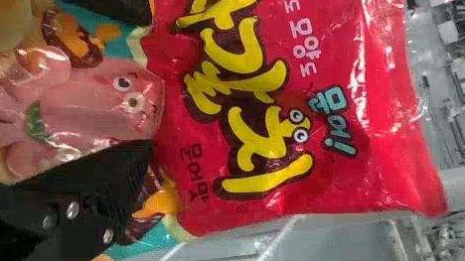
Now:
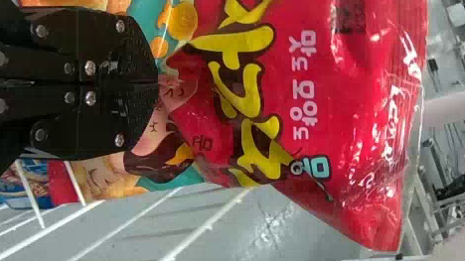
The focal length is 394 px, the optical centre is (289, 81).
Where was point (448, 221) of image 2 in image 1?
[440, 243]
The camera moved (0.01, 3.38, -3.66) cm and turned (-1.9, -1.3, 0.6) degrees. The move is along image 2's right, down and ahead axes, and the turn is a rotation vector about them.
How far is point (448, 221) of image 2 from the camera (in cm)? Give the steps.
In image 1: (440, 243)
Lens distortion: small
Without the rotation = (440, 243) rotated by (1.9, 1.3, -0.6) degrees = (450, 228)
Shift in y = 228 - 221 = 7 px, too small to triangulate
Depth by eye ≈ 330.8 cm
